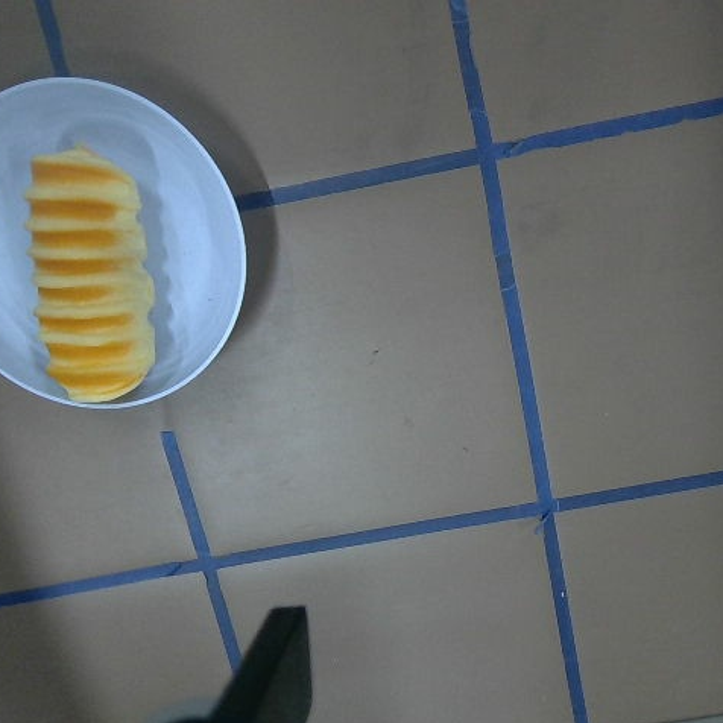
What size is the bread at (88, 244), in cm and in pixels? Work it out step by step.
Real size ≈ 15.2 cm
Edges: (79, 146), (104, 400)
Apparent size = sqrt((104 - 79)^2 + (400 - 146)^2) = 255 px
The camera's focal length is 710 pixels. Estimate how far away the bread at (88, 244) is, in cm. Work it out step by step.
Depth = focal length * real size / apparent size = 710 * 15.2 / 255 = 42.3 cm
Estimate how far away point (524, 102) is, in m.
0.43
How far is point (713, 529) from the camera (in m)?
0.49
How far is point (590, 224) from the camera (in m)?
0.45
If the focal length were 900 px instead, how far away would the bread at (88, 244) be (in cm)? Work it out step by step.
Depth = focal length * real size / apparent size = 900 * 15.2 / 255 = 53.6 cm
